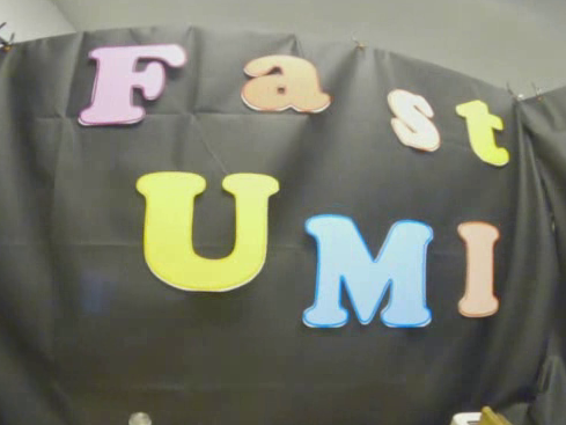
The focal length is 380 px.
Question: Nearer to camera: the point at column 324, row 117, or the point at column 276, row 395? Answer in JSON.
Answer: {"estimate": "point at column 276, row 395"}

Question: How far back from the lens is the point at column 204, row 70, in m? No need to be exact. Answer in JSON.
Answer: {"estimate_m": 1.01}

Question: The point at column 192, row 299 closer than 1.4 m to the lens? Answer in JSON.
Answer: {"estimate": true}

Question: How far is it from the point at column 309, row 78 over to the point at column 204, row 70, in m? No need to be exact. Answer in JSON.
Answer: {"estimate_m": 0.30}

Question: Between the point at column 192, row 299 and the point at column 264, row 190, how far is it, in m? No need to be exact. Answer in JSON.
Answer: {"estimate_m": 0.37}

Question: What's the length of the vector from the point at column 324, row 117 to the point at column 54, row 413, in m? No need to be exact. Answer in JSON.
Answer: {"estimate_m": 1.23}

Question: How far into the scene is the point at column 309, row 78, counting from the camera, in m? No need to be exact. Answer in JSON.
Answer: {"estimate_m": 1.03}

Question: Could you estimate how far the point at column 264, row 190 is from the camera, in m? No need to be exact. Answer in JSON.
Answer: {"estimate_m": 0.97}

